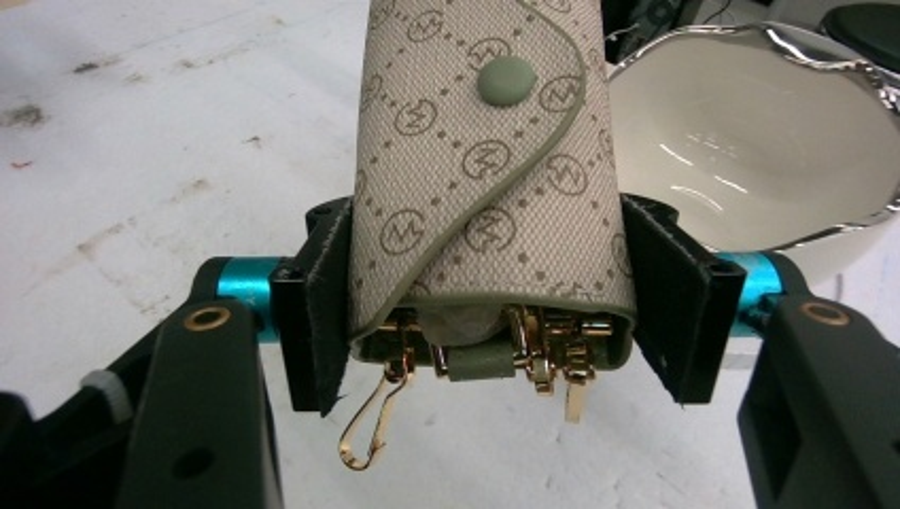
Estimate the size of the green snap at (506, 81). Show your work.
Real size ≈ 1.1 cm
Edges: (478, 81), (535, 81)
Size in pixels = 535 - 478 = 57 px
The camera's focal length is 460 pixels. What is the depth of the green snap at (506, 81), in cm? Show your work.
Depth = focal length × real size / size in pixels = 460 × 1.1 / 57 = 8.9 cm
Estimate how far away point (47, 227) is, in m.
0.252
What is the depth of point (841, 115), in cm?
21.3
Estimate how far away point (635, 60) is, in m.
0.233
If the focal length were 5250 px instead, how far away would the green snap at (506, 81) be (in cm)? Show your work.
Depth = focal length × real size / size in pixels = 5250 × 1.1 / 57 = 101.3 cm
